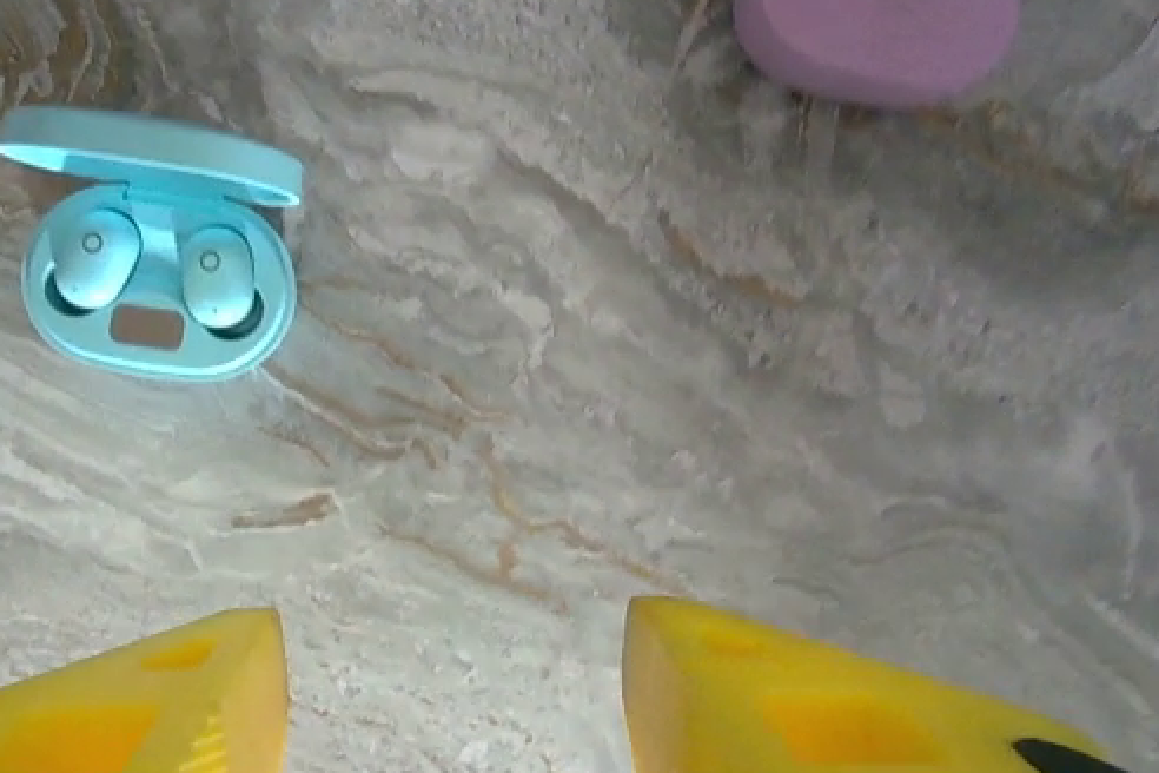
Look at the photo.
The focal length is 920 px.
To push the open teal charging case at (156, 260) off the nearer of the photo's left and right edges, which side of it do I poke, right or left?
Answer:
right
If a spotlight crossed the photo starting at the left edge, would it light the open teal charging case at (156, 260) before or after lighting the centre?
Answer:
before
